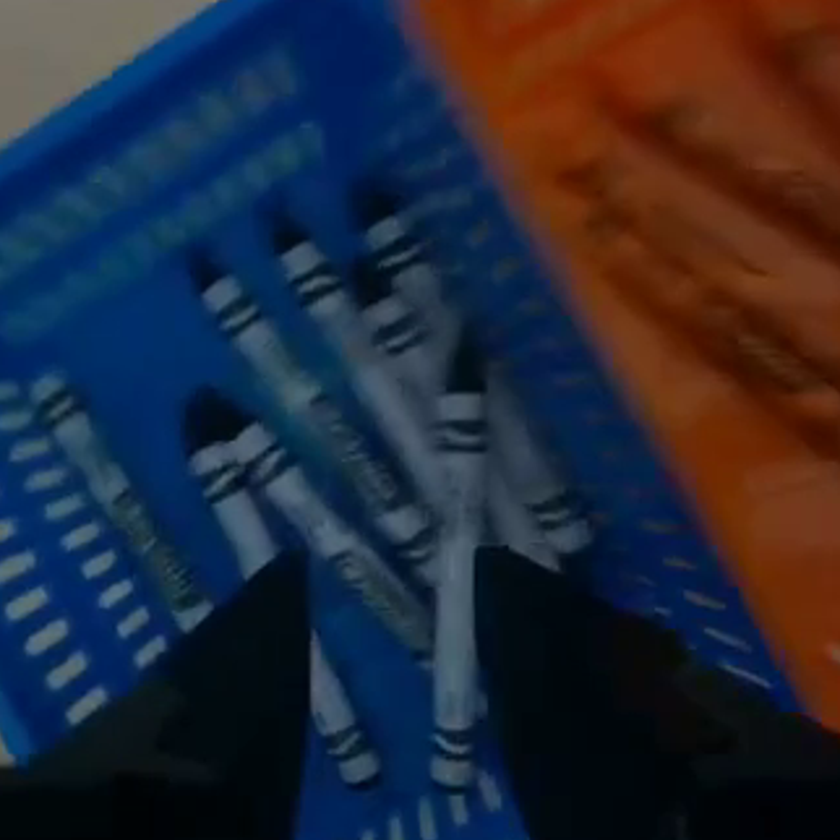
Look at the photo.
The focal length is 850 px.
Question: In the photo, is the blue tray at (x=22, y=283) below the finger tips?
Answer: no

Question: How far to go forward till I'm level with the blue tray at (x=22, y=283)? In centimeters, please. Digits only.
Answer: 6.2

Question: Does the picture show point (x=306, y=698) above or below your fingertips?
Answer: below

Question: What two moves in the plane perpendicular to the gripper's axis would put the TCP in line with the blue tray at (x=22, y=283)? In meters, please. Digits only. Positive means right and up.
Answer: (-0.068, 0.029)

